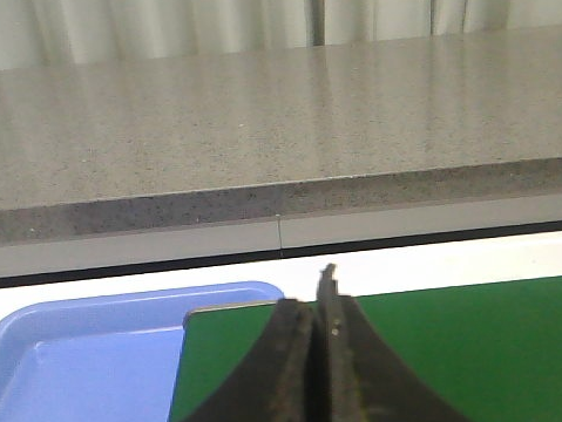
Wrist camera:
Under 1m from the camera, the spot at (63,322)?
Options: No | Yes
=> Yes
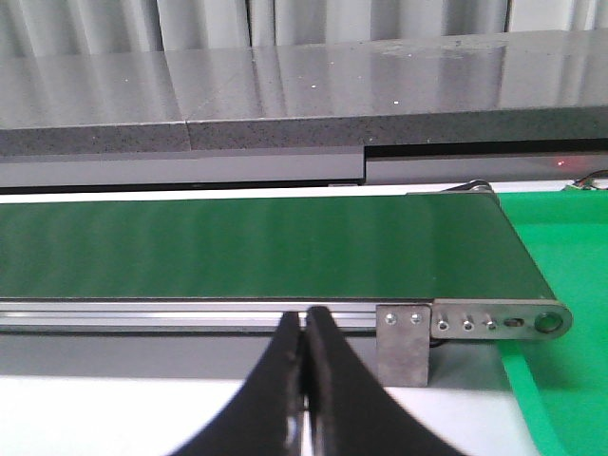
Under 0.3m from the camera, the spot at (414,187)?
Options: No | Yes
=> No
